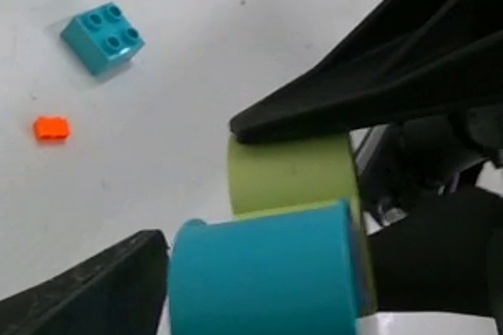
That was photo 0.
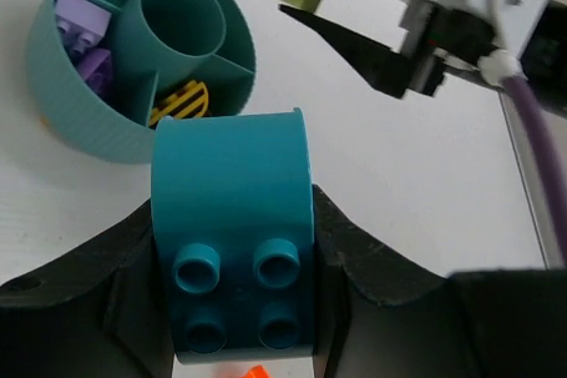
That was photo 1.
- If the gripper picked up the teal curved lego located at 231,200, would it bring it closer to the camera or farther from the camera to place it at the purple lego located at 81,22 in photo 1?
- farther
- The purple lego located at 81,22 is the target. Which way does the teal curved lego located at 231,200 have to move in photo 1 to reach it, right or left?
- left
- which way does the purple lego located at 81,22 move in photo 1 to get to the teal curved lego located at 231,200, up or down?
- down
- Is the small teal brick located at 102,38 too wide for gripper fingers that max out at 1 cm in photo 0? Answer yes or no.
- yes
